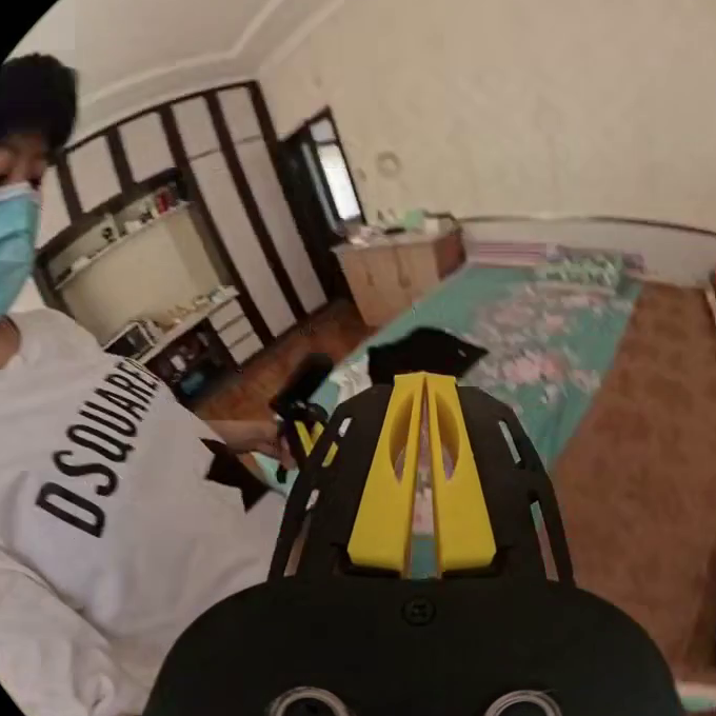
Depth of the spot at (213, 397) from the viewer?
11.4 feet.
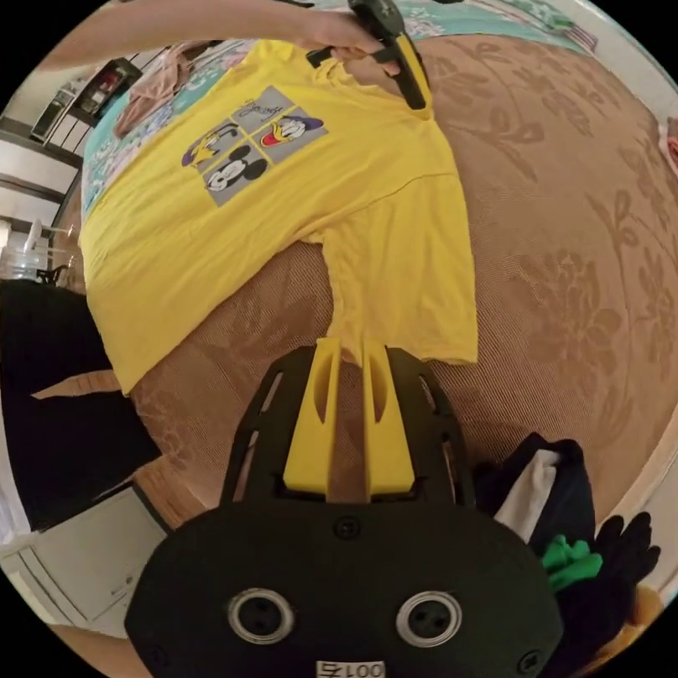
Depth of the spot at (481, 401) from the viewer?
0.8 feet.
